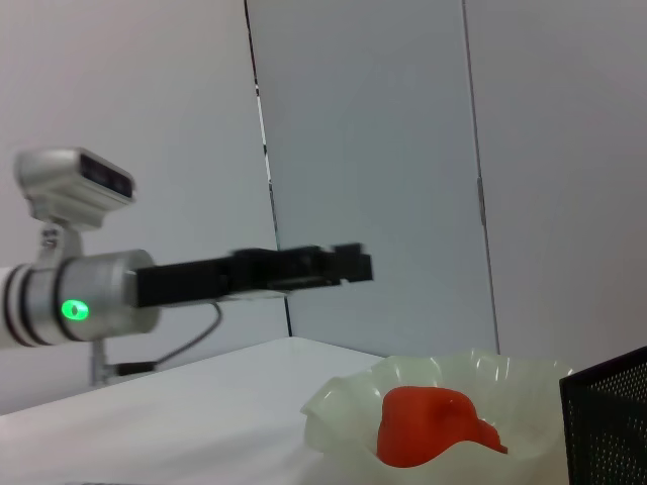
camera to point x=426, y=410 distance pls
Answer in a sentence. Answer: Relative to the camera, point x=426, y=410 sits at a depth of 42.6 cm.
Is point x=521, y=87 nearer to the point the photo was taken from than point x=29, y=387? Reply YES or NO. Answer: YES
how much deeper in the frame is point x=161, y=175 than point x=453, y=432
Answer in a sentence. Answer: Point x=161, y=175 sits deeper in the scene than point x=453, y=432, by 43.6 cm.
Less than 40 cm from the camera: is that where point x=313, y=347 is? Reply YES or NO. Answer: NO
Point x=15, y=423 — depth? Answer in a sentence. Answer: From the lens, point x=15, y=423 is about 70.4 cm away.
